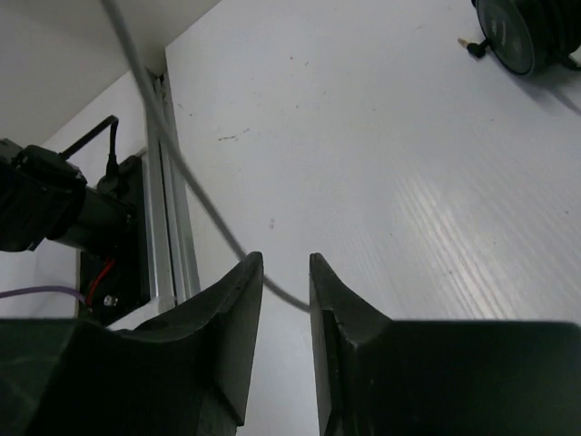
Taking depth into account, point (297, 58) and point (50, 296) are 392 mm apart.
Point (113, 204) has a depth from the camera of 362 mm.
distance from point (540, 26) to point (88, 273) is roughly 447 mm
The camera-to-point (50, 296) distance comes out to 416 mm.
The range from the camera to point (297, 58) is 369 mm.
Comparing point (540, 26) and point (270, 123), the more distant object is point (270, 123).
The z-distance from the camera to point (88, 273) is 388 mm.
